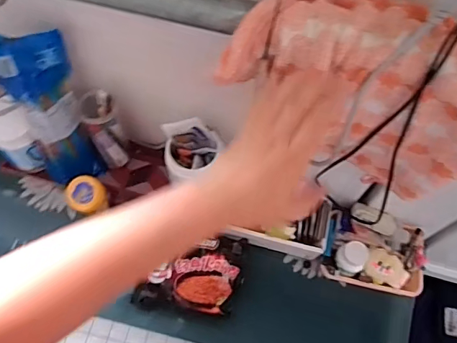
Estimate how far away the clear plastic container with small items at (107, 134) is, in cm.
76.2
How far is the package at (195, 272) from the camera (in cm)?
71.8
